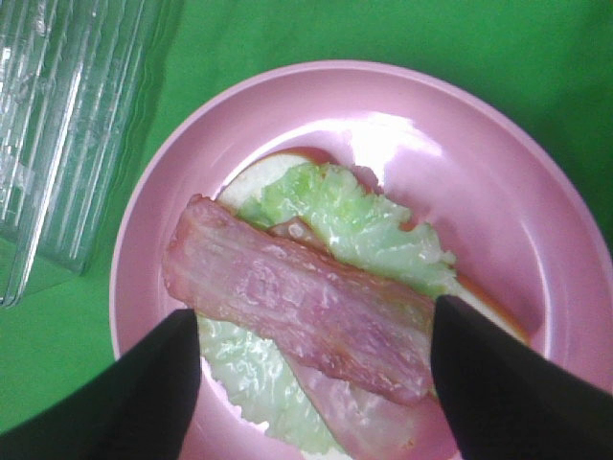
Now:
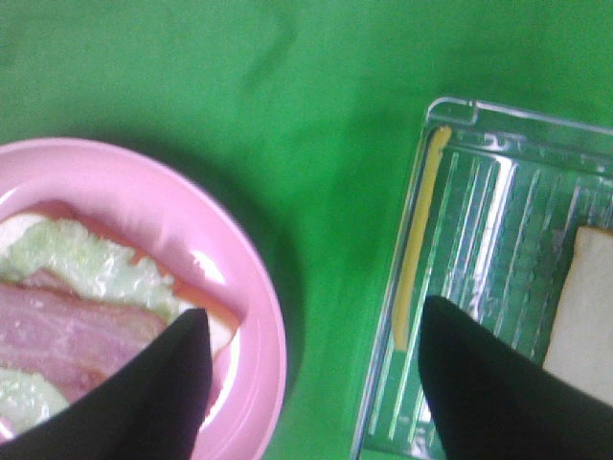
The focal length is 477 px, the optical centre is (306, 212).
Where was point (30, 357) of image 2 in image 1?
[266, 319]
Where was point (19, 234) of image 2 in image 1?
[277, 175]
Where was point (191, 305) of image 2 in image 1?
[473, 297]
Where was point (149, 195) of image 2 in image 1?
[428, 149]
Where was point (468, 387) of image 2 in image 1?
on the gripper
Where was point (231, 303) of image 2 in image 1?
[518, 306]
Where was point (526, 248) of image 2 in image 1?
out of view
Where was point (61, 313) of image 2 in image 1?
[312, 274]
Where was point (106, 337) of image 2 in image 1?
[360, 314]
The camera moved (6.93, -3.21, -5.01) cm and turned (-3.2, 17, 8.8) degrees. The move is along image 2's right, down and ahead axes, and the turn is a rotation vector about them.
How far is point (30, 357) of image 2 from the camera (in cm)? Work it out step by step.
In image 1: (266, 319)
Lens distortion: small
Without the rotation = (266, 319) rotated by (3.2, -17, -8.8) degrees = (134, 314)
Disparity in x = 134 − 30 = 104 px
Pixels from centre = 134 − 306 = -172 px
Depth = (focal length × move right − pixels from centre × move ahead) ÷ disparity = (477 × 6.93 − (-172) × (-5.01)) ÷ 104 = (3305.61 − 861.72) ÷ 104 = 2443.89 ÷ 104 = 23.5 cm
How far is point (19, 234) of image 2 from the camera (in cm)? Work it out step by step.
In image 1: (277, 175)
Lens distortion: small
Without the rotation = (277, 175) rotated by (3.2, -17, -8.8) degrees = (120, 161)
Disparity in x = 120 − 19 = 101 px
Pixels from centre = 120 − 306 = -186 px
Depth = (focal length × move right − pixels from centre × move ahead) ÷ disparity = (477 × 6.93 − (-186) × (-5.01)) ÷ 101 = (3305.61 − 931.86) ÷ 101 = 2373.75 ÷ 101 = 23.5 cm
